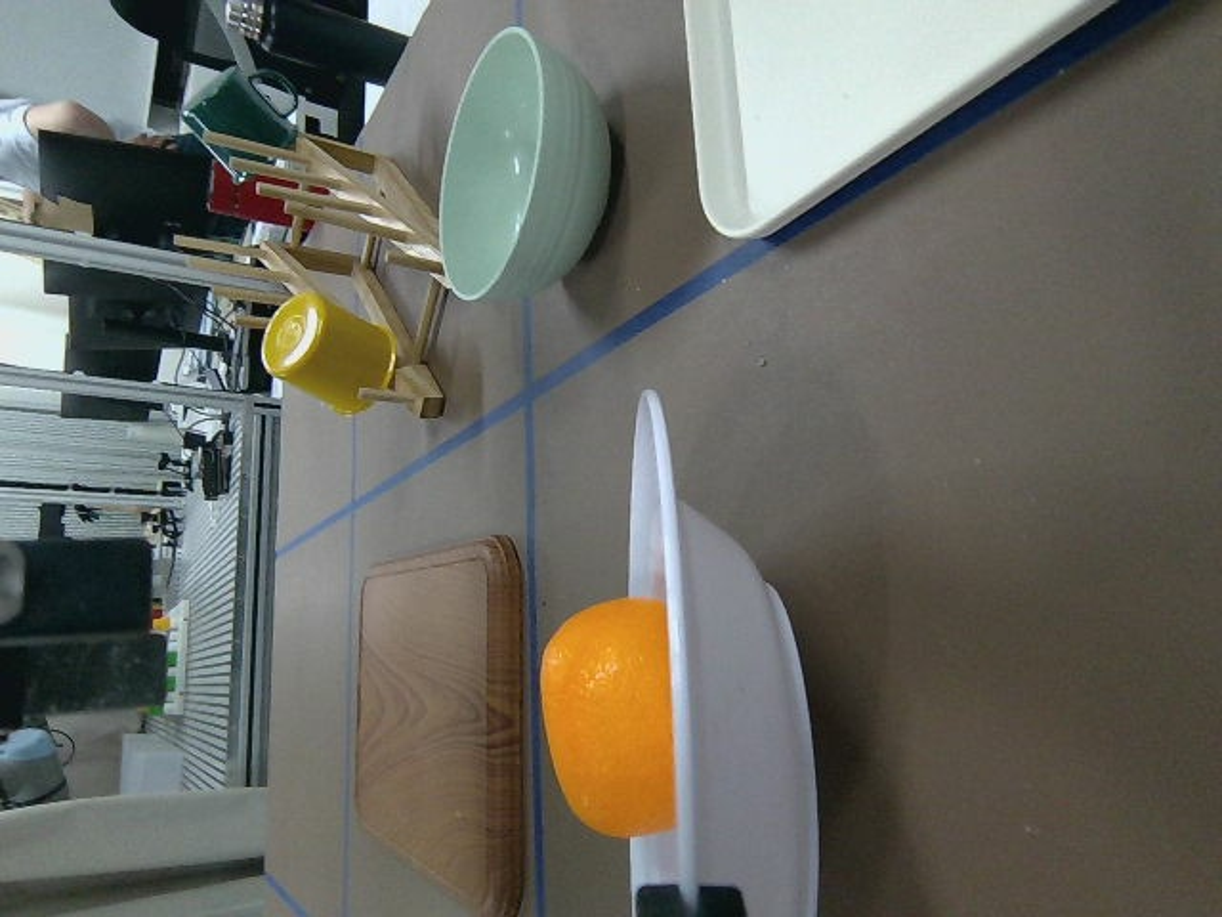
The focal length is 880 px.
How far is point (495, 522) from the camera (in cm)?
55.0
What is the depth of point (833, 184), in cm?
29.4
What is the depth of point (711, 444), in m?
0.361
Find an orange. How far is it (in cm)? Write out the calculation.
Pixel: (604, 682)
Edges: (601, 603), (613, 836)
Apparent size = sqrt((613 - 601)^2 + (836 - 603)^2) = 233 px
True size: about 7.1 cm
Depth = focal length * true size / apparent size = 880 * 7.1 / 233 = 26.8 cm
